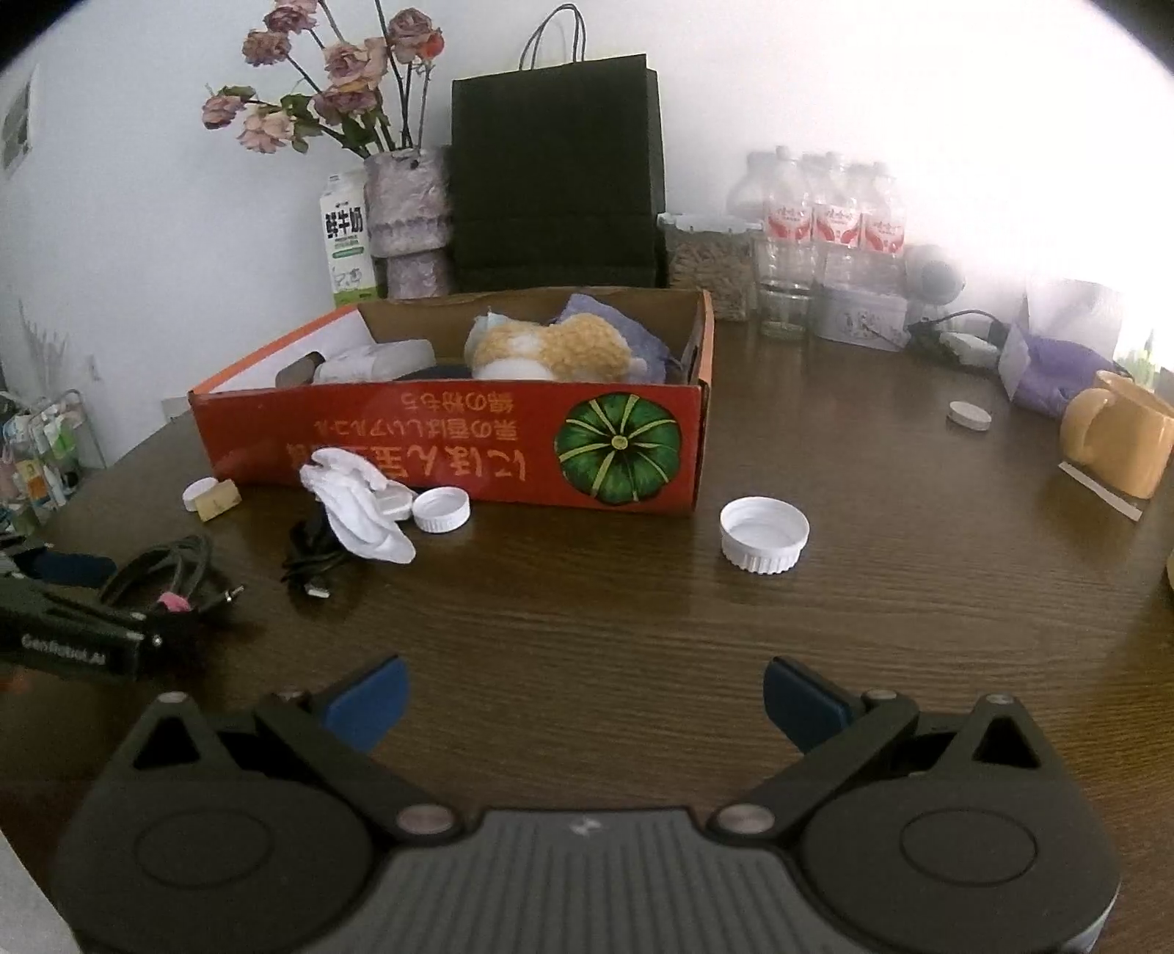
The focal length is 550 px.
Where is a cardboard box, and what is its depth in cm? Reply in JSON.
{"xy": [495, 439], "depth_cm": 26.3}
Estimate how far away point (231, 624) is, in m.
0.219
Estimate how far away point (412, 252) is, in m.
0.631
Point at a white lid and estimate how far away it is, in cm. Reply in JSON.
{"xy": [442, 508], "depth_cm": 27.5}
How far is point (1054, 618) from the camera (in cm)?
19.5
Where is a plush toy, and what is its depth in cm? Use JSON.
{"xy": [503, 349], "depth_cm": 32.2}
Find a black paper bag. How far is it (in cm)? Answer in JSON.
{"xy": [556, 153], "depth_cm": 52.2}
